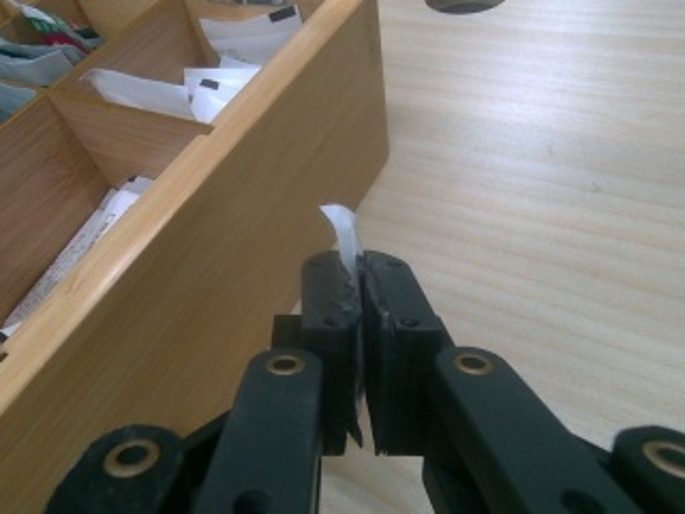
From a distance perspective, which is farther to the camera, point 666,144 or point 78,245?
point 666,144

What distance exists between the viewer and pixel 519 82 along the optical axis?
230mm

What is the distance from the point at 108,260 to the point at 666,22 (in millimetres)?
282

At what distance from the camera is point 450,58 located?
250mm

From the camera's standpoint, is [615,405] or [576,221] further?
[576,221]

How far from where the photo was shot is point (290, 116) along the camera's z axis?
0.429 ft

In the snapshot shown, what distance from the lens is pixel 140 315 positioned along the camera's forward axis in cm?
10.2

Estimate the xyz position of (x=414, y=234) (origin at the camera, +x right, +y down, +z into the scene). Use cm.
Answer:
(2.7, -0.9, 18.3)

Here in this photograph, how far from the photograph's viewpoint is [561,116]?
0.695 feet

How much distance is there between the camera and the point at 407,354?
76mm

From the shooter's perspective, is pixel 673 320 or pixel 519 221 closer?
pixel 673 320

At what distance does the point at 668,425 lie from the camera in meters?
0.134

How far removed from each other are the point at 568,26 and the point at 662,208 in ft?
0.422

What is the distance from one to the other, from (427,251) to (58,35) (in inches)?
6.91

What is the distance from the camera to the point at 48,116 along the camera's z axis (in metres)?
0.144

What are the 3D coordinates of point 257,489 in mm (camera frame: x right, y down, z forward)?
(-9, 24, 48)

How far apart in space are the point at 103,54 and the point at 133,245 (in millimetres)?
97
